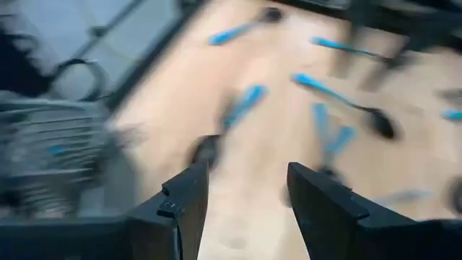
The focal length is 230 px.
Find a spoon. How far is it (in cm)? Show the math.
Location: (380, 122)
Edge pixels: (303, 73), (396, 132)
Apparent size = sqrt((396 - 303)**2 + (132 - 73)**2) = 110 px
Real size ~ 18.1 cm
Depth = focal length * real size / apparent size = 230 * 18.1 / 110 = 37.8 cm
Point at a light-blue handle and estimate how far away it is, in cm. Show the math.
Location: (300, 78)
Edge pixels: (293, 75), (346, 98)
Apparent size = sqrt((346 - 293)**2 + (98 - 75)**2) = 58 px
Real size ~ 10.0 cm
Depth = focal length * real size / apparent size = 230 * 10.0 / 58 = 39.7 cm
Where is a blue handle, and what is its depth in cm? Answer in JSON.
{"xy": [225, 36], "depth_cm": 47.9}
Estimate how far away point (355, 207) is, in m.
0.063
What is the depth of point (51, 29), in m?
1.650
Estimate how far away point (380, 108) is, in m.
0.401
